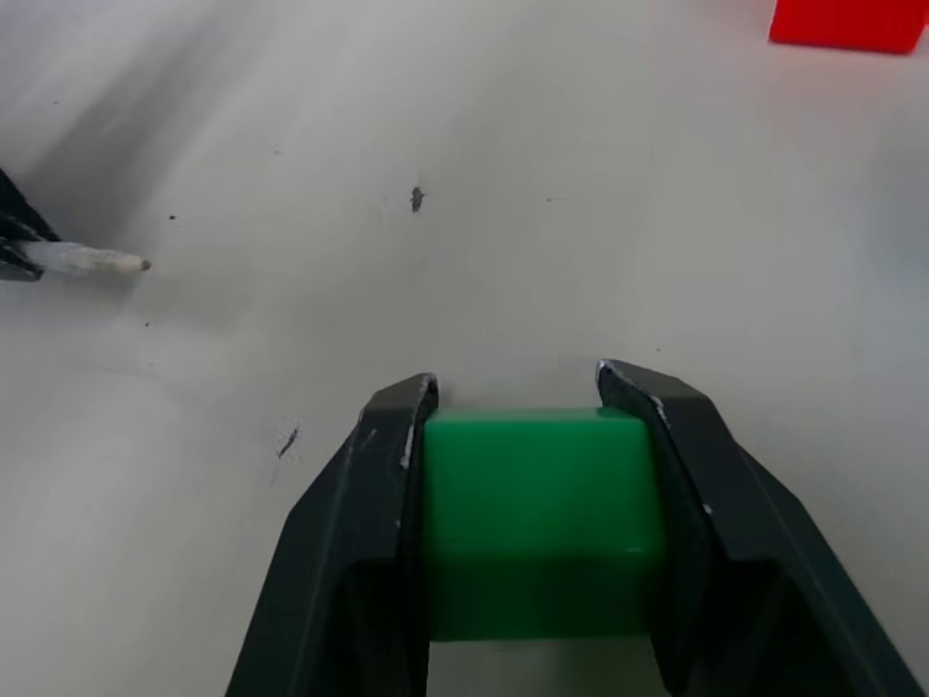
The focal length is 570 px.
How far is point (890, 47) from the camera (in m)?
0.12
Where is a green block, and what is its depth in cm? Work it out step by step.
Location: (540, 508)
Opposite edges: (424, 526), (662, 521)
Apparent size = sqrt((662 - 424)**2 + (526 - 521)**2) = 238 px
Physical size ~ 2.8 cm
Depth = focal length * physical size / apparent size = 570 * 2.8 / 238 = 6.7 cm
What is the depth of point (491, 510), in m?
0.07
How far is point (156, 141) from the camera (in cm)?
17.4
